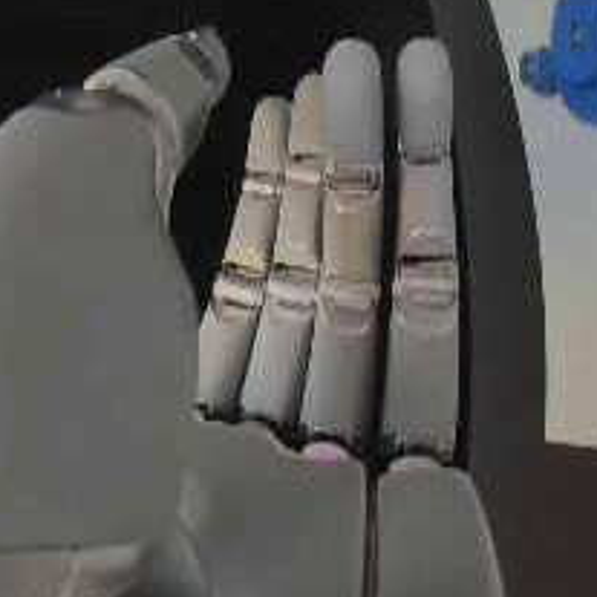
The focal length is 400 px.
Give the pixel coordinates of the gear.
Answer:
(592, 38)

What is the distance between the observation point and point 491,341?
325mm

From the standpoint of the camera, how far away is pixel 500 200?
0.312 meters

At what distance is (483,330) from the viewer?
33.6 centimetres

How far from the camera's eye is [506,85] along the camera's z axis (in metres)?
0.286

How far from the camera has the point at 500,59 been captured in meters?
0.289

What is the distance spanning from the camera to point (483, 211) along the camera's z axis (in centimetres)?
33.9

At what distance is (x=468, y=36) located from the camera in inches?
13.11
